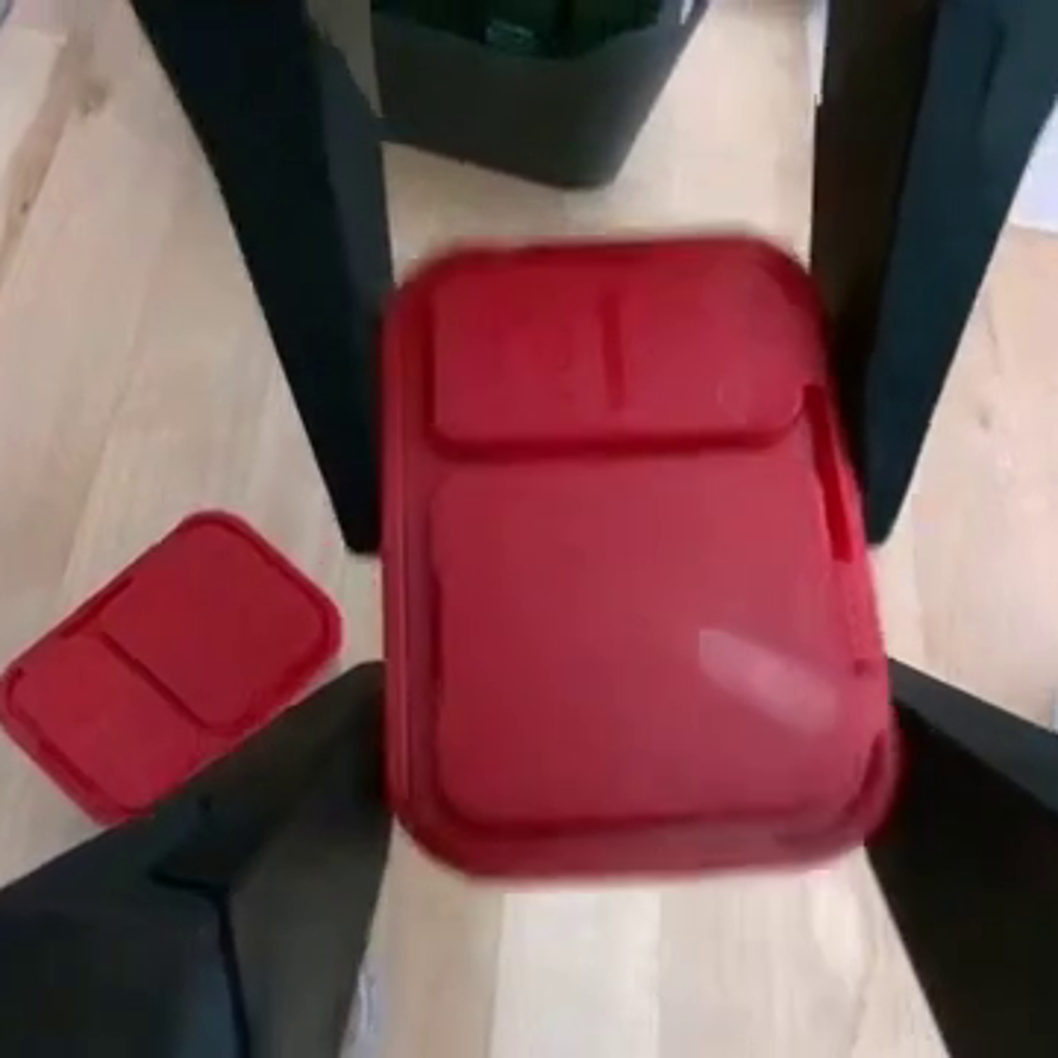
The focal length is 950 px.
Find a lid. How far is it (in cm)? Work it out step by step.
Location: (201, 642)
Endpoints: (46, 770), (292, 565)
Size in pixels = √((292 - 46)² + (770 - 565)²) = 320 px
Physical size ≈ 6.4 cm
Distance = focal length · physical size / size in pixels = 950 · 6.4 / 320 = 19.0 cm
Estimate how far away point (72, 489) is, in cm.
29.4
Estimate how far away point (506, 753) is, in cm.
8.3
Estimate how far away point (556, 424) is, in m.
0.092
